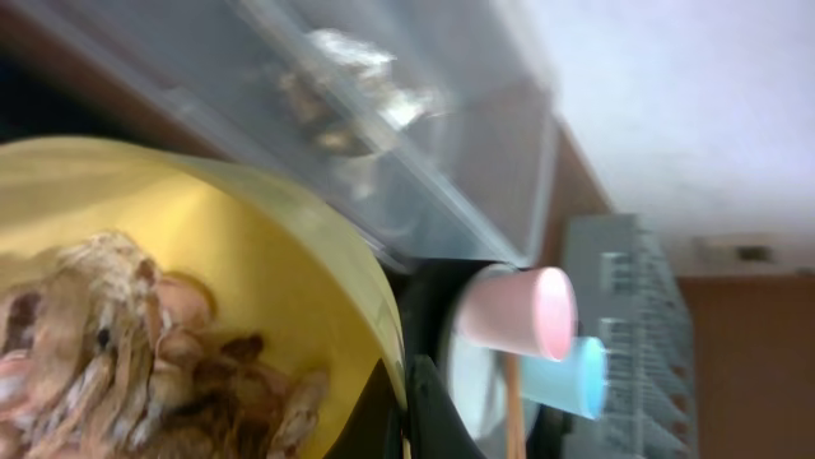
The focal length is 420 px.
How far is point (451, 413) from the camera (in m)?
0.066
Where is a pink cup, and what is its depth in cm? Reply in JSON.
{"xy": [516, 319], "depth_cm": 32.1}
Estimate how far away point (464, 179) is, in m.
0.361
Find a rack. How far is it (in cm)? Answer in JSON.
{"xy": [634, 314], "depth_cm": 53.4}
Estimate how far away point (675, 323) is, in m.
0.888
